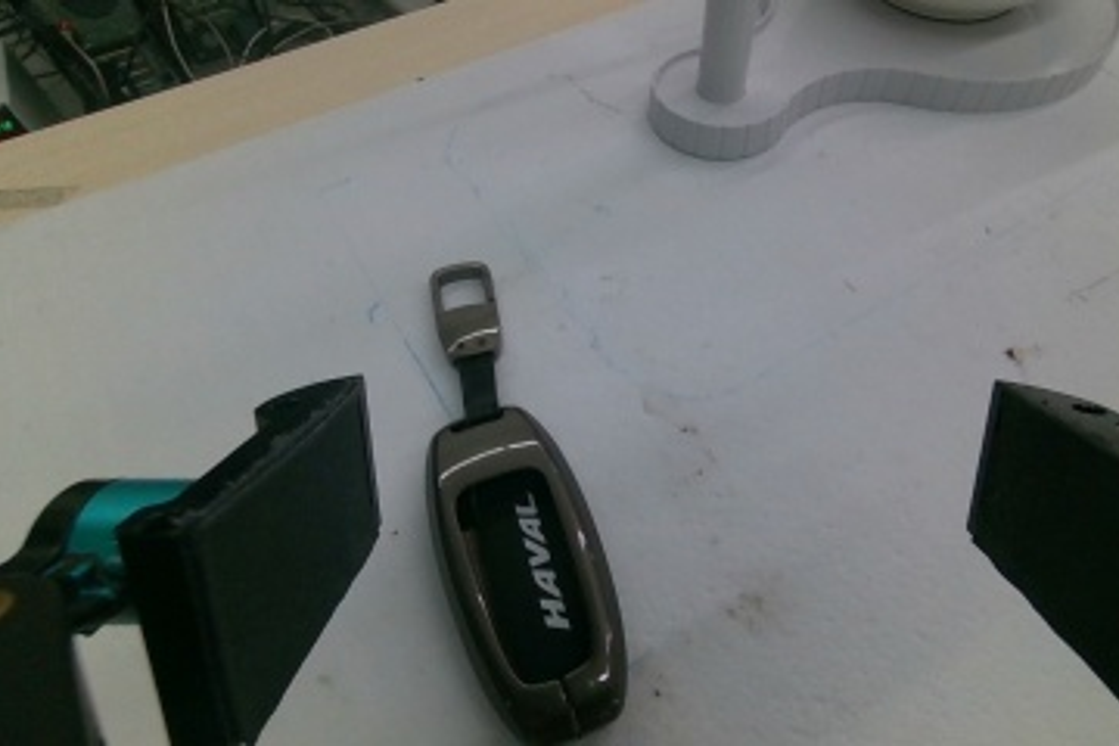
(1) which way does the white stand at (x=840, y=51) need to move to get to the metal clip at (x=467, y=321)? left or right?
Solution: left
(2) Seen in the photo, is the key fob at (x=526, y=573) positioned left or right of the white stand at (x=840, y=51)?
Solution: left
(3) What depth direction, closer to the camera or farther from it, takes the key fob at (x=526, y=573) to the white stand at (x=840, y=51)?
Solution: farther
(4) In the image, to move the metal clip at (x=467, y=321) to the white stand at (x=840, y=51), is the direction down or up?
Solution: up
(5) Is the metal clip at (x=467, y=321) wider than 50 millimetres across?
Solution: nope
